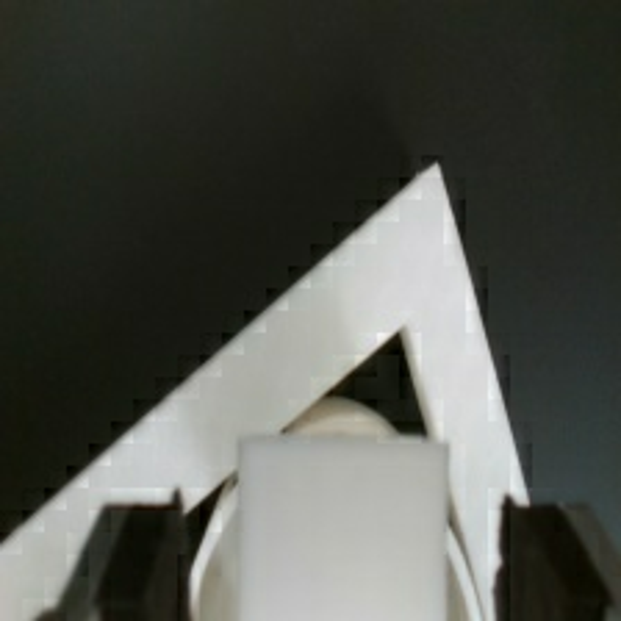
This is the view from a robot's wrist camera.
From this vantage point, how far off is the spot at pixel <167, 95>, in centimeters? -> 15.7 centimeters
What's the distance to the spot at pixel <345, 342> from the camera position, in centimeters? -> 13.1 centimeters
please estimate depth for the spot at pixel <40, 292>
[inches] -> 6.4 inches
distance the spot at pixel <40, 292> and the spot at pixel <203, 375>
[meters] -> 0.076 meters
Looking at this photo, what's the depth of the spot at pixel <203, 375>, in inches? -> 5.2 inches
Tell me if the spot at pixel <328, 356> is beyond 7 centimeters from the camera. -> yes
